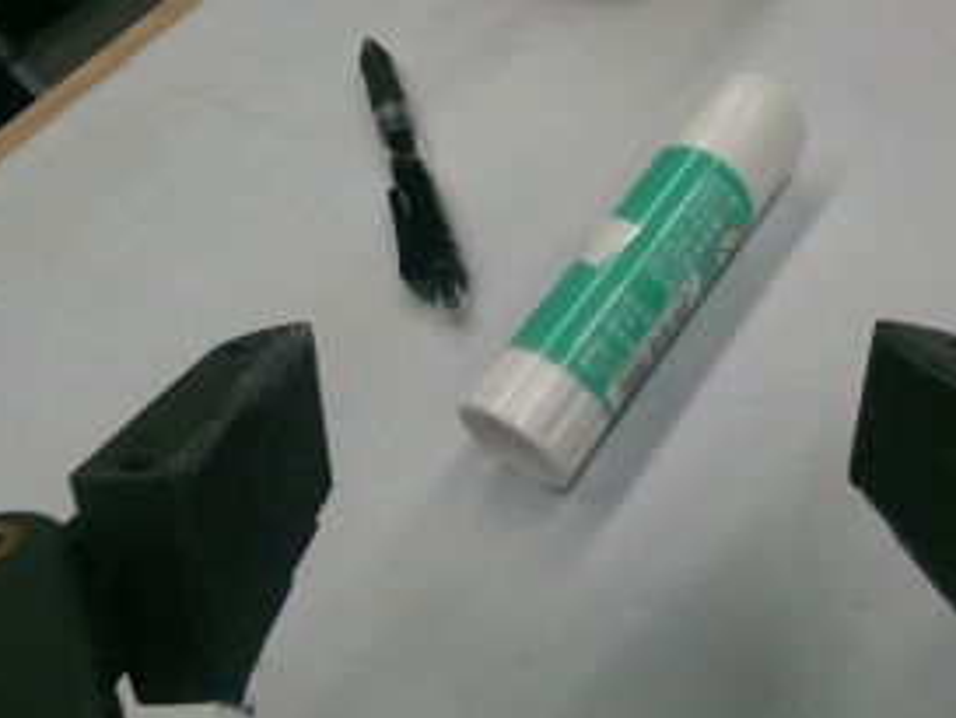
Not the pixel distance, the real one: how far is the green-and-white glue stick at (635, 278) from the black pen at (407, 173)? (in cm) about 9.7 centimeters
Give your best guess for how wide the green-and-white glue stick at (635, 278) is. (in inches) about 1.0 inches
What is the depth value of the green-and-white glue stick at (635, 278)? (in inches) about 5.7 inches
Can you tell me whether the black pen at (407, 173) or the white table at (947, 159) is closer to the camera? the white table
